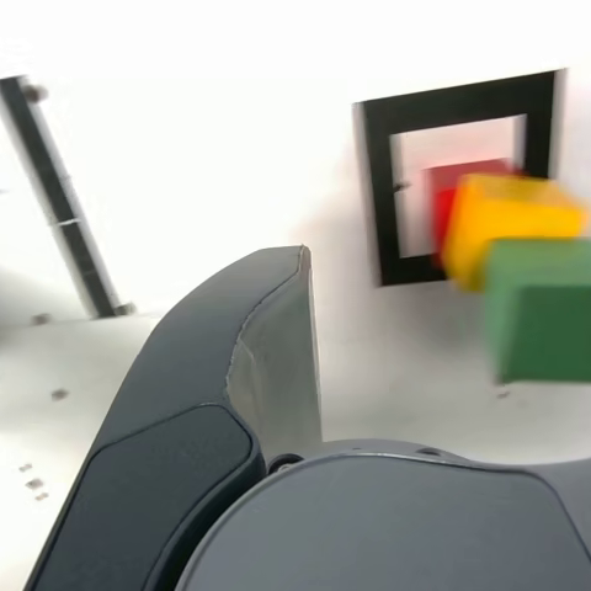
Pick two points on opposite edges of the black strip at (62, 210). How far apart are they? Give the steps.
True span ≈ 14.7 cm
Endpoints: (7, 78), (107, 315)
Apparent span = √((107 - 7)² + (315 - 78)²) = 257 px
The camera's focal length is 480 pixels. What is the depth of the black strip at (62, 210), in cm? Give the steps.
Distance = focal length × true span / apparent span = 480 × 14.7 / 257 = 27.5 cm
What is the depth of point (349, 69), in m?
0.236
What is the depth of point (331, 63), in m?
0.235
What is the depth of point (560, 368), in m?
0.165
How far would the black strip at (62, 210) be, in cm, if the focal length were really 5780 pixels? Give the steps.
Distance = focal length × true span / apparent span = 5780 × 14.7 / 257 = 330.6 cm
